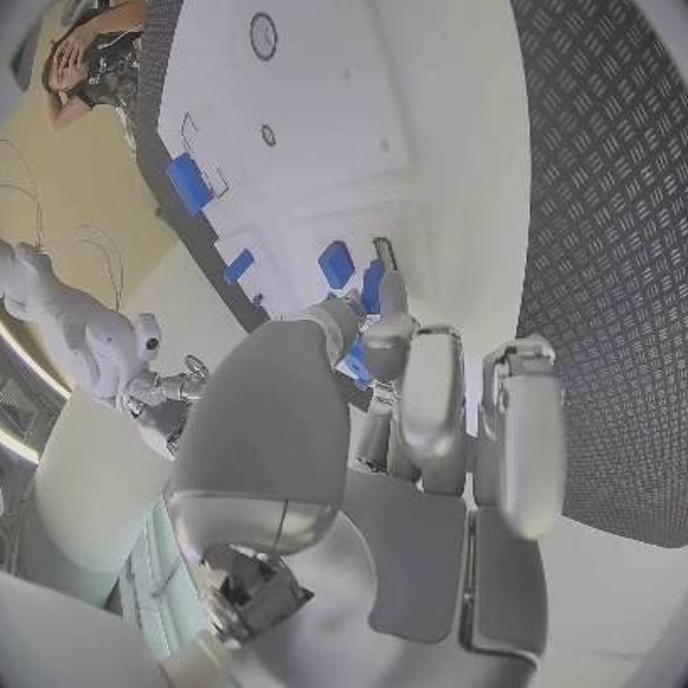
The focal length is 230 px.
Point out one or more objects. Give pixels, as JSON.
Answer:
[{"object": "small blue peg", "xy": [370, 288]}]

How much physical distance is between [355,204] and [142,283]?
66.87 inches

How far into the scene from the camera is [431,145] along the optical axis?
0.08 m

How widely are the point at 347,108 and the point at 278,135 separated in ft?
0.18

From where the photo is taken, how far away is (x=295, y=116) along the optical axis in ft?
0.33

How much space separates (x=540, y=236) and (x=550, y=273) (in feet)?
0.06

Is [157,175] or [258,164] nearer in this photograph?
[258,164]

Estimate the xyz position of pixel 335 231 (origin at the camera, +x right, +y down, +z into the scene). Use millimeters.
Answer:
(-6, -60, 146)

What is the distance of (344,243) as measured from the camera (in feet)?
0.48

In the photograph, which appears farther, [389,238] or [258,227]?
[258,227]

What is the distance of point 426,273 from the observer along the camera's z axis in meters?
0.13

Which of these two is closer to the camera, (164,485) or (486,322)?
(486,322)

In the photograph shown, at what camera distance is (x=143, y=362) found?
0.25 metres

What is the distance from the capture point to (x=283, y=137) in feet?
0.38

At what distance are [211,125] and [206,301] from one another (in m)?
1.17

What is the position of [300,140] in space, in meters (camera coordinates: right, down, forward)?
(-0.026, -0.094, 0.112)

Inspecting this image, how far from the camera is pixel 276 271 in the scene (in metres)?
0.24

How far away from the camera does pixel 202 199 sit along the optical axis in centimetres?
22.4
